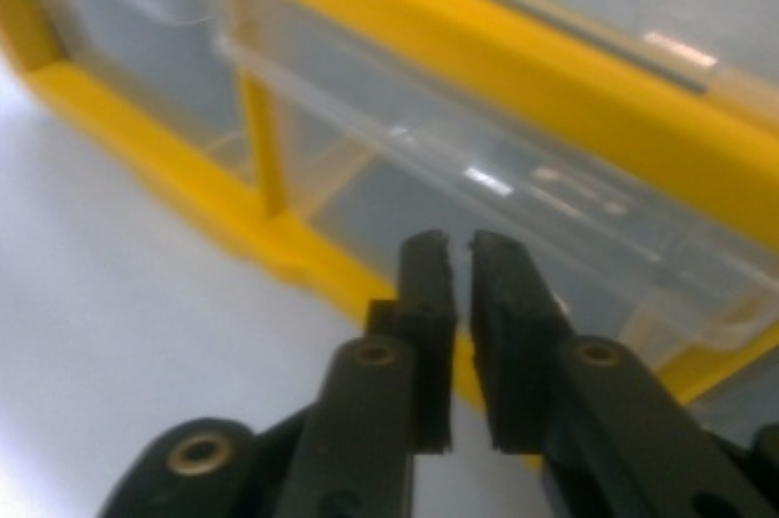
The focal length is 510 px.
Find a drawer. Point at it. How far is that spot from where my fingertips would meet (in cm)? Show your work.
Where the fingertips would meet: pixel (452, 266), depth ≈ 11.2 cm
Drawer: pixel (442, 141), depth ≈ 8.9 cm
Forward = object depth - fingertip depth = 8.9 - 11.2 = -2.3 cm
Right of the fingertips ≈ -0.4 cm
Down from the fingertips ≈ -2.3 cm
Distance = sqrt(forward^2 + right^2 + down^2) = sqrt((-2.3)^2 + (-0.4)^2 + (-2.3)^2) = 3.3 cm
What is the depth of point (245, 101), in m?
0.131
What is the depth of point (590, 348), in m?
0.070
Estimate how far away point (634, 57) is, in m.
0.070
